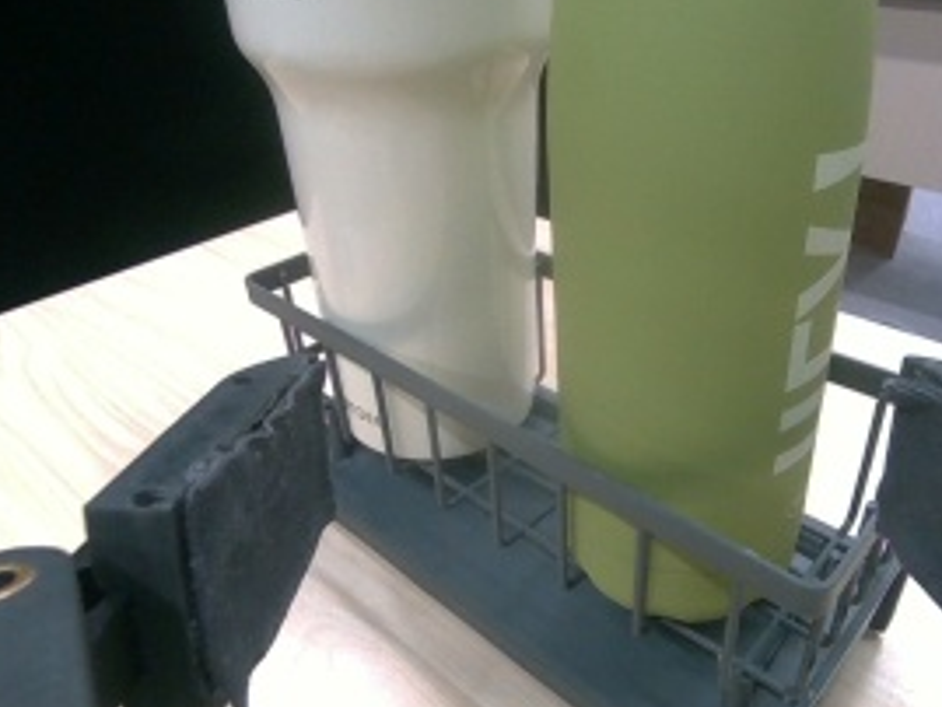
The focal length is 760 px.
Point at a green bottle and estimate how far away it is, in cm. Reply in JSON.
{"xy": [712, 19], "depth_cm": 13.0}
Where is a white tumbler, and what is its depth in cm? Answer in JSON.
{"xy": [390, 15], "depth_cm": 18.5}
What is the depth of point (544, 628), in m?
0.25
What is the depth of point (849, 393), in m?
0.39
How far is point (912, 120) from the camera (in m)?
1.46
